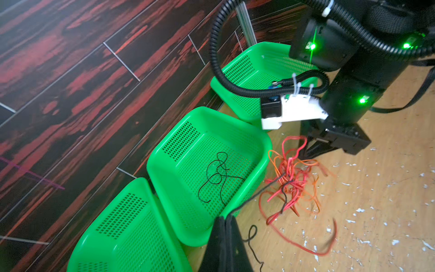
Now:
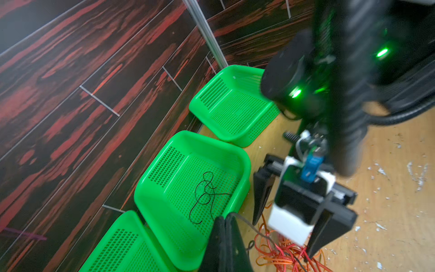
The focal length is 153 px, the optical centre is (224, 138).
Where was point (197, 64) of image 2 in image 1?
[224, 38]
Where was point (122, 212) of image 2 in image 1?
[134, 178]
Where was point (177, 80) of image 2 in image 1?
[201, 52]
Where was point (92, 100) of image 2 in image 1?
[114, 60]
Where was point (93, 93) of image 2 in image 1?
[116, 52]
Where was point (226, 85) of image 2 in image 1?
[252, 65]
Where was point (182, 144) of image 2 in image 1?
[199, 121]
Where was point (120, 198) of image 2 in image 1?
[134, 164]
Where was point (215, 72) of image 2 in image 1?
[242, 49]
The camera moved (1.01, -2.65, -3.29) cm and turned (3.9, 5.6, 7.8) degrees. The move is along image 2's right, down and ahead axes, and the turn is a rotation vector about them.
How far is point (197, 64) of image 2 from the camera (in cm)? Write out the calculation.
In image 1: (224, 38)
Lens distortion: small, but non-square pixels can throw off triangulation
Depth by eye ~ 69.2 cm
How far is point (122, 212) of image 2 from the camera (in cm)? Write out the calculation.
In image 1: (134, 178)
Lens distortion: small, but non-square pixels can throw off triangulation
Depth by eye ~ 50.0 cm
